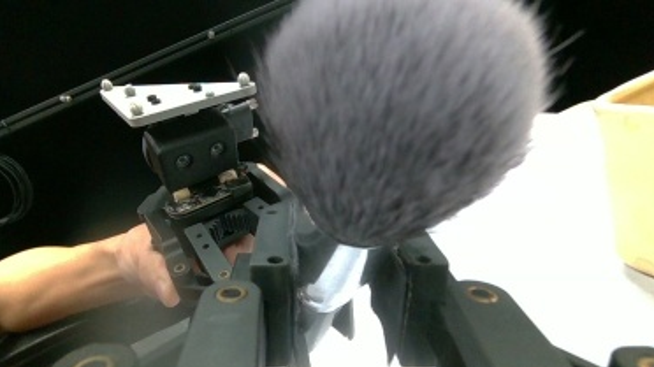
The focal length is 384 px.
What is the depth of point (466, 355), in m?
0.061
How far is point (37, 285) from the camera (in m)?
0.352
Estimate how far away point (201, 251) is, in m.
0.182
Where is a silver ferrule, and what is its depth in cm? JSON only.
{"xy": [334, 271], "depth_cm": 8.4}
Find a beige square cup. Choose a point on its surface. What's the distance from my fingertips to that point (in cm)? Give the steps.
Where the fingertips would meet: pixel (328, 232), depth ≈ 11.2 cm
Beige square cup: pixel (639, 176), depth ≈ 19.3 cm
Ahead = object depth - fingertip depth = 19.3 - 11.2 = 8.1 cm
Right of the fingertips ≈ 16.4 cm
Down from the fingertips ≈ -2.4 cm
Total distance = √(ahead² + right² + down²) = √(8.1² + 16.4² + (-2.4)²) = 18.4 cm
